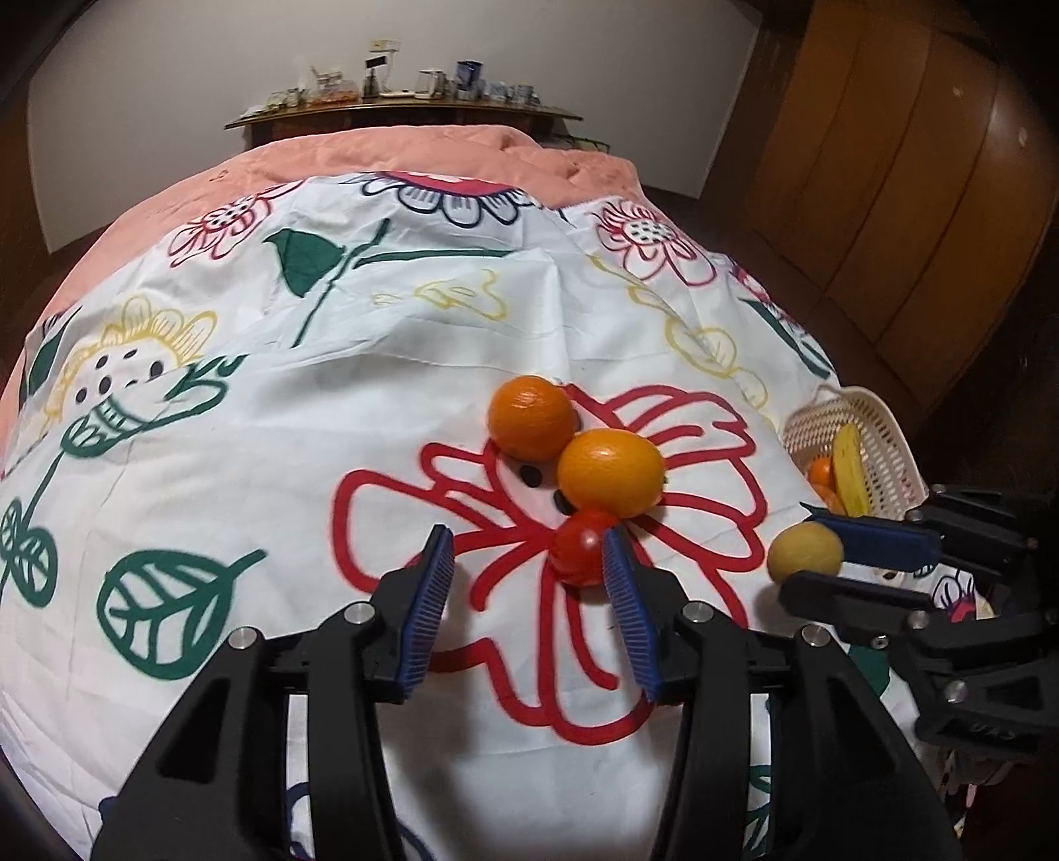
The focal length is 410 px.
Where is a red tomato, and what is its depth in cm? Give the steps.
Location: (575, 554)
Edge pixels: (569, 585), (592, 510)
Apparent size = √((592 - 569)² + (585 - 510)²) = 78 px
Real size ≈ 2.9 cm
Distance from the camera = focal length × real size / apparent size = 410 × 2.9 / 78 = 15.2 cm
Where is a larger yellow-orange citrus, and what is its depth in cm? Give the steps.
Location: (612, 470)
Edge pixels: (559, 460), (663, 482)
Apparent size = √((663 - 559)² + (482 - 460)²) = 106 px
Real size ≈ 4.4 cm
Distance from the camera = focal length × real size / apparent size = 410 × 4.4 / 106 = 17.0 cm
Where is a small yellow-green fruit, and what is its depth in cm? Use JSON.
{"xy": [807, 545], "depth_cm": 10.5}
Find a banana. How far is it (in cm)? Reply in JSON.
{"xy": [851, 482], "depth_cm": 25.5}
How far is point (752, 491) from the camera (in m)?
0.171
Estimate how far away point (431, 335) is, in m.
0.198
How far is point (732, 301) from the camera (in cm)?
43.6
